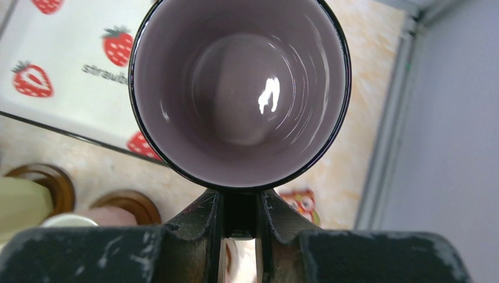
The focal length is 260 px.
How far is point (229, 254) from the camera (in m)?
0.370
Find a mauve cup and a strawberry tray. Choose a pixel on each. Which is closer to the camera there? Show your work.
Mauve cup: pixel (239, 75), depth ≈ 13.6 cm
Strawberry tray: pixel (66, 39), depth ≈ 38.9 cm
Compare the depths: 13.6 < 38.9
Closer to the camera: mauve cup
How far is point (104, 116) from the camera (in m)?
0.380
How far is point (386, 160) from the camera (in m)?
0.409
